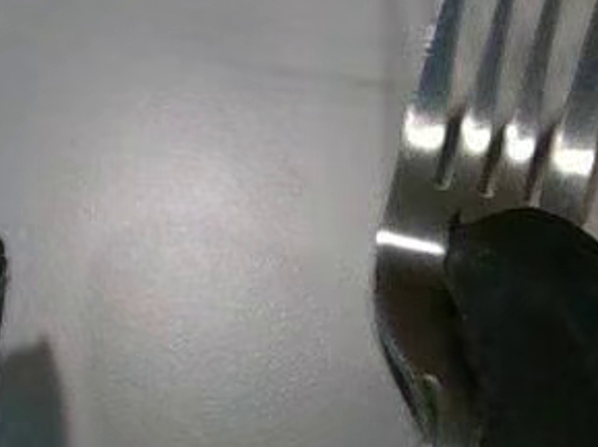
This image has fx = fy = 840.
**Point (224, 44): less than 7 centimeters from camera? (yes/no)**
No

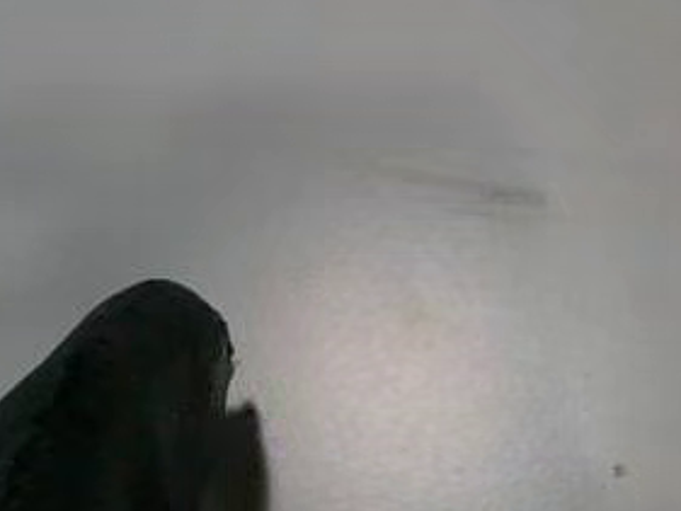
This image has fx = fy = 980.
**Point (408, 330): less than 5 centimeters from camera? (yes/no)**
No

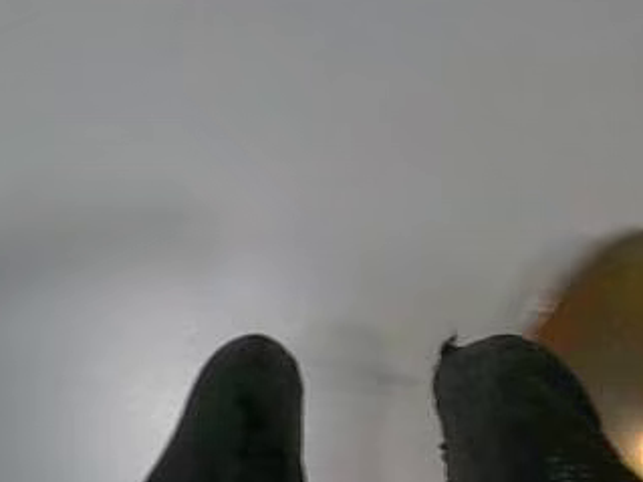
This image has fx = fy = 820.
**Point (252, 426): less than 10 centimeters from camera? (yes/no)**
Yes

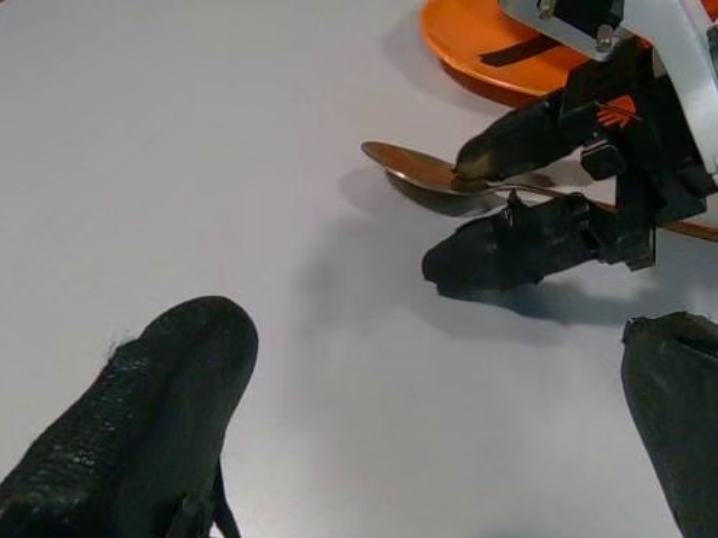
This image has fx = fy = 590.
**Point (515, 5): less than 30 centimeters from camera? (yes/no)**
Yes

